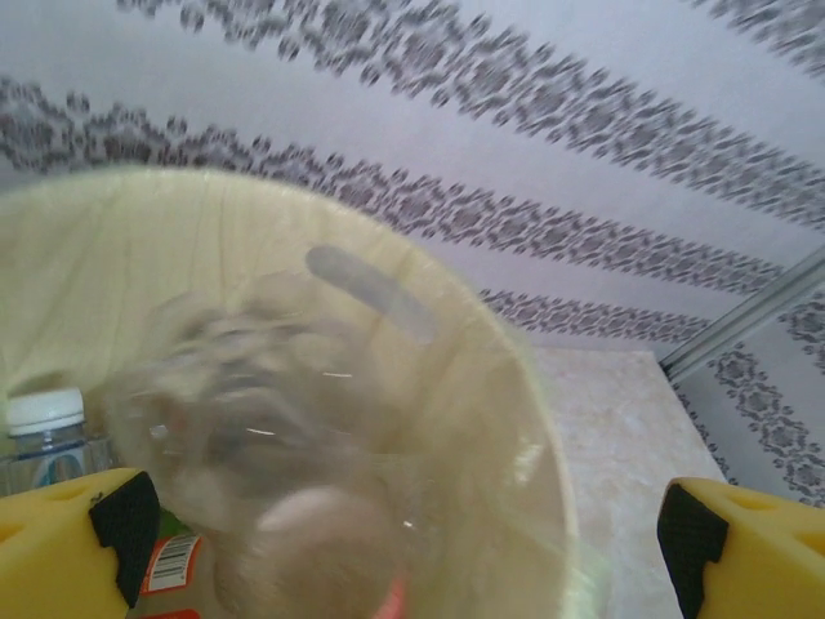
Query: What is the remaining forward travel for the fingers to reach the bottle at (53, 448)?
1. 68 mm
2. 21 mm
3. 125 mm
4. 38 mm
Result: 3.
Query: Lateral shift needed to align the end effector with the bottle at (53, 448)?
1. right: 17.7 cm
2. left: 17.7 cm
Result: 2.
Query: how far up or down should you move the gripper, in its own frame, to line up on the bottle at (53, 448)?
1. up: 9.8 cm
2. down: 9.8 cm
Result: 2.
